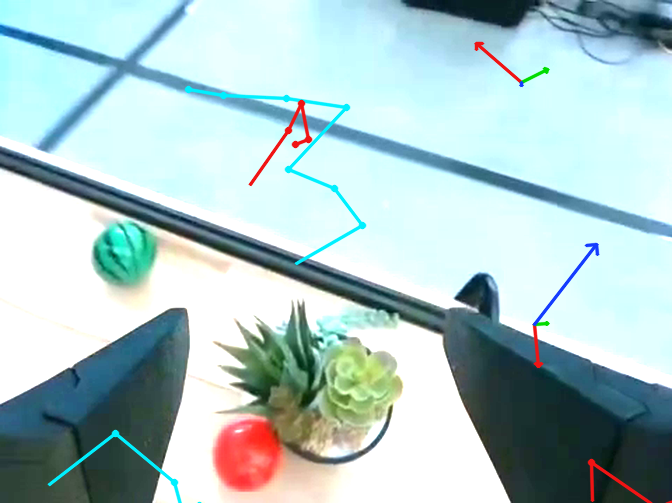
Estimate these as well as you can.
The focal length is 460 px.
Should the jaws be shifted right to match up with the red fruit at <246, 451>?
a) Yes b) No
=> b
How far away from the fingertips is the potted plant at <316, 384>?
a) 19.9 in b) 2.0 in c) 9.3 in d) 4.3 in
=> c
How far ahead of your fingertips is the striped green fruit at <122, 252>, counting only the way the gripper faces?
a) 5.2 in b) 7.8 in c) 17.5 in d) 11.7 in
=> d
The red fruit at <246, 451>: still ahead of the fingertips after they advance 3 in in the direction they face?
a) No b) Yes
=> b
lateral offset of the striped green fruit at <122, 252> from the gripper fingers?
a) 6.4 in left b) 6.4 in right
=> a
